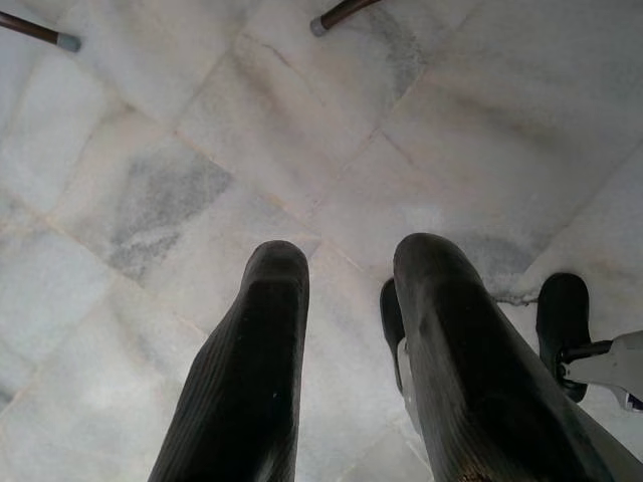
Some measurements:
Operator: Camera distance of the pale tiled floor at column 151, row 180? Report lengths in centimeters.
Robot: 68.5 cm
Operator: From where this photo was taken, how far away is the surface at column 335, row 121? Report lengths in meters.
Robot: 0.653 m
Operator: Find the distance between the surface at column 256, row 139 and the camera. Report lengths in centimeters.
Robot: 66.5 cm
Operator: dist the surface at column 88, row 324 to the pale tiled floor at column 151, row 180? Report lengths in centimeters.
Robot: 27.2 cm
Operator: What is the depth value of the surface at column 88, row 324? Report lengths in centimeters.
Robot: 70.3 cm
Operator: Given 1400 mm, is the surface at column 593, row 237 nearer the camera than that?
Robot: yes
